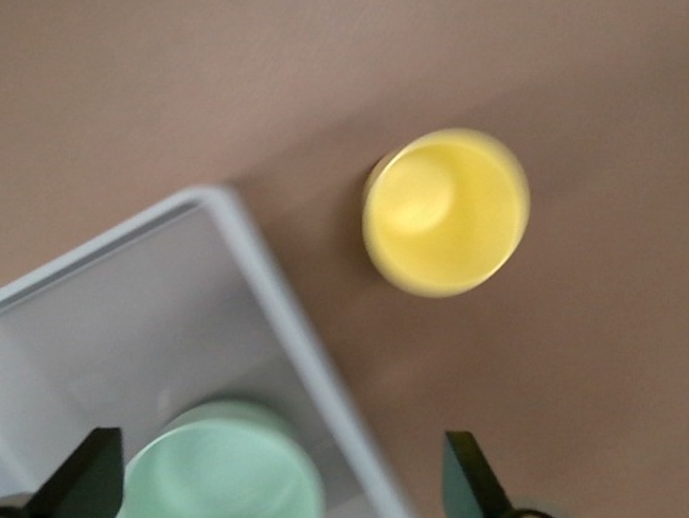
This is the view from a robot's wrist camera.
**Question:** Is the bowl at pixel (224, 499) sitting left or right of the fingertips?
**Answer:** Left.

**Question:** If the hand keeps moving straight where it points, how far until the fingertips are level with the bowl at pixel (224, 499)? I need it in cm.
**Answer:** 20.6 centimetres.

**Question:** vertical offset, wrist-cam image, gripper line to the bowl at pixel (224, 499)
I need it in cm.
**Answer:** 14.2 centimetres down.

